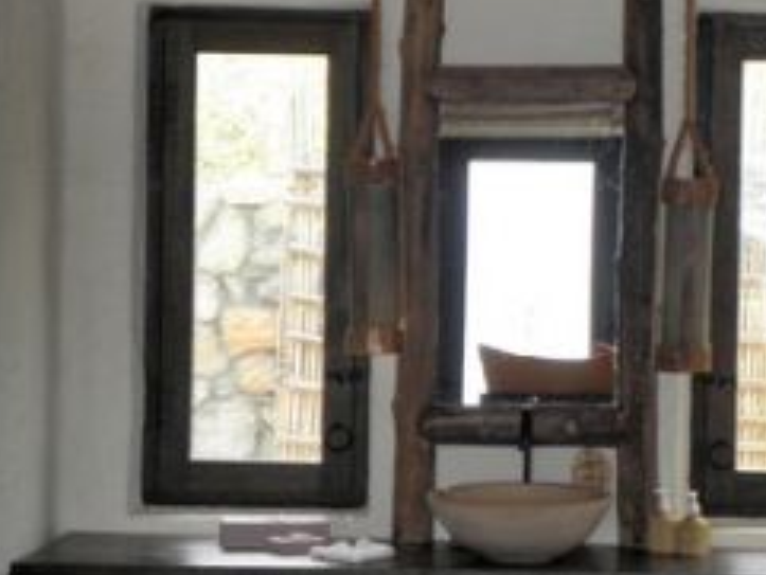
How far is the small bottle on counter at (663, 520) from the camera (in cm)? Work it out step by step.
Edge pixels: (660, 486), (655, 554)
Physical size ~ 15.6 cm
Size in the image = sqrt((660 - 655)**2 + (554 - 486)**2) = 68 px
Focal length ~ 2190 px
Distance = focal length * physical size / size in the image = 2190 * 15.6 / 68 = 502.4 cm
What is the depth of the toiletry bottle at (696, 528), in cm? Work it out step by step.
Edge pixels: (693, 490), (693, 557)
Physical size ~ 15.3 cm
Size in the image = 557 - 490 = 67 px
Distance = focal length * physical size / size in the image = 2190 * 15.3 / 67 = 500.1 cm
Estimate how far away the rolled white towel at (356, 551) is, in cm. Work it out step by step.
Edge pixels: (310, 555), (394, 548)
Physical size ~ 18.6 cm
Size in the image = sqrt((394 - 310)**2 + (555 - 548)**2) = 84 px
Distance = focal length * physical size / size in the image = 2190 * 18.6 / 84 = 484.9 cm
